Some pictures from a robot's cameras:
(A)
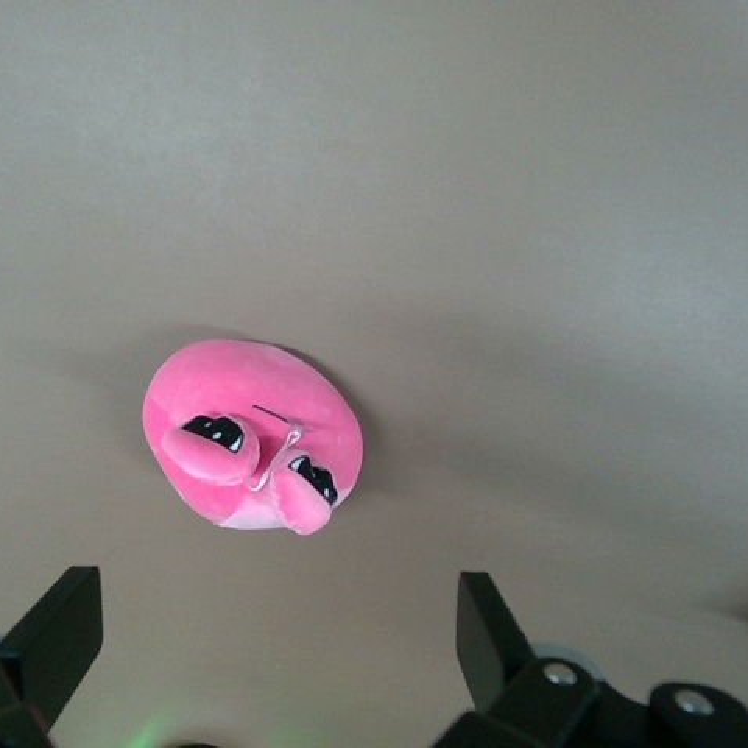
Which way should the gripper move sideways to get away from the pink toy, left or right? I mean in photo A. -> right
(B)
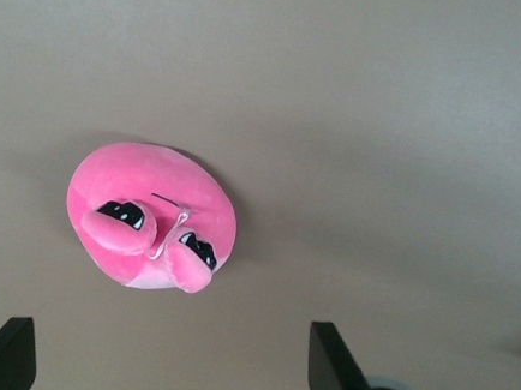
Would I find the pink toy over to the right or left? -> left
